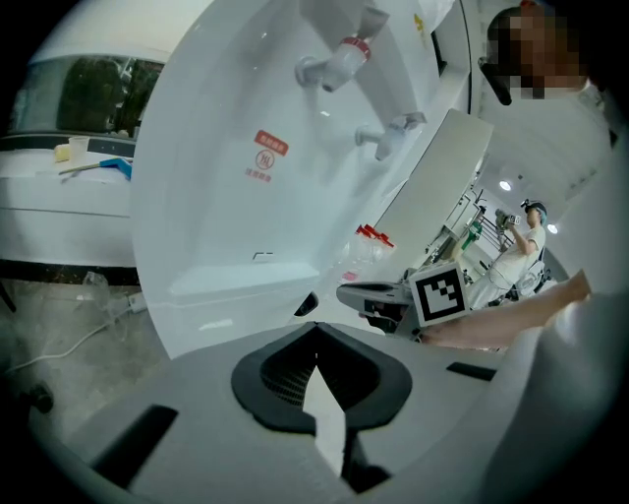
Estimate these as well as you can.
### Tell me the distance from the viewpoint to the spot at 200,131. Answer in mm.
Roughly 73 millimetres from the viewpoint.

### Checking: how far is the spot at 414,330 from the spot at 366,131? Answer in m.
It comes to 0.275 metres.

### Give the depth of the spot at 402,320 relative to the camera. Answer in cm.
Roughly 17.4 centimetres.

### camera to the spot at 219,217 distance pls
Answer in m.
Estimated at 0.133 metres.

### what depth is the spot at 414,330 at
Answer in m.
0.165 metres.

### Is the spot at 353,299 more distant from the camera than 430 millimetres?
No.

